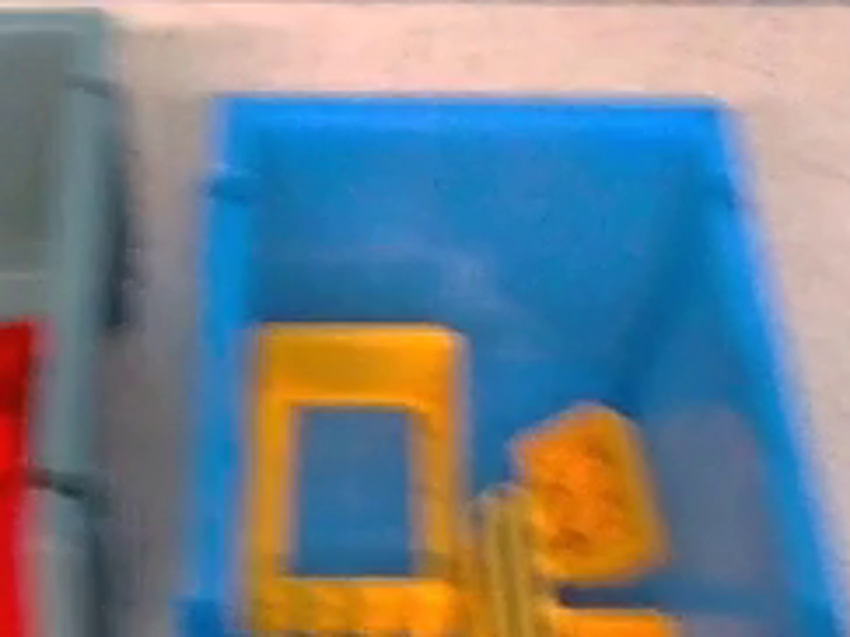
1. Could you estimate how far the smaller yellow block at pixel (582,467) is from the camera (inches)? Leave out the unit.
17.0
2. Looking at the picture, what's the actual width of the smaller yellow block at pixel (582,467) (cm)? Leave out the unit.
3.7
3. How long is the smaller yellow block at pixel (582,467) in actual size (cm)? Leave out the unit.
5.8
